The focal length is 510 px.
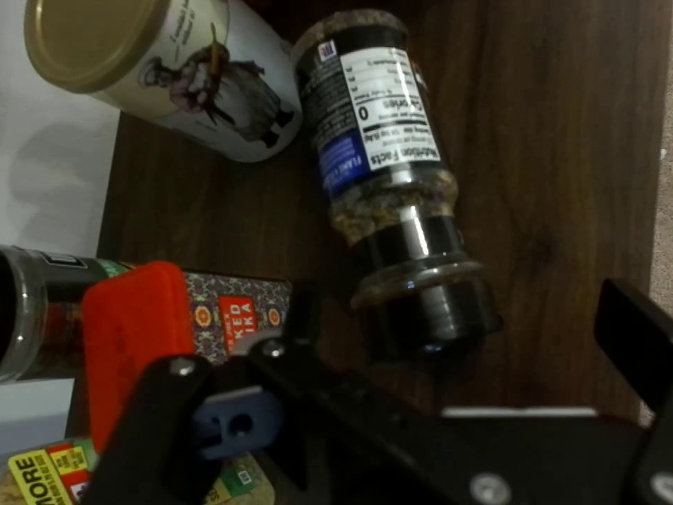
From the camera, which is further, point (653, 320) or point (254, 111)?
point (254, 111)

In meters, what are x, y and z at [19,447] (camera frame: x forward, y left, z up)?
(0.392, 0.231, -0.143)

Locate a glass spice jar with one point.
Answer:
(383, 127)

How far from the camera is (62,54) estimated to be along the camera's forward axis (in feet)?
0.623

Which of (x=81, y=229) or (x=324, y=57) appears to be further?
(x=81, y=229)

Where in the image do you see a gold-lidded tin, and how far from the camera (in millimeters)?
[216, 83], 206 millimeters

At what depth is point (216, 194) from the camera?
284 mm

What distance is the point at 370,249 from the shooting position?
0.184 meters

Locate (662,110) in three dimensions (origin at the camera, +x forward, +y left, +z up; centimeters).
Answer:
(18.5, -12.2, 5.3)

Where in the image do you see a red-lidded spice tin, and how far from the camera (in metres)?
(138, 329), 0.185 metres

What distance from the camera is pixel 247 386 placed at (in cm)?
11.4

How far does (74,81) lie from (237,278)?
3.60 inches

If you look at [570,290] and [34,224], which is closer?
[570,290]

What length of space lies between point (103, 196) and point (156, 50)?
28.2 centimetres

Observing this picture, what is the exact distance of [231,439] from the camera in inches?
4.51

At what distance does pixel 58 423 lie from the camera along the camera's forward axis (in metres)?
0.411

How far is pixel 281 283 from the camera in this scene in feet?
0.801

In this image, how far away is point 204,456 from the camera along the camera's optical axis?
0.367 ft

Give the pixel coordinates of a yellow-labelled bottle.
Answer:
(48, 476)

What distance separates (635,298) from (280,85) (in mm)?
169

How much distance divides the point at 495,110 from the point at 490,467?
0.579 ft
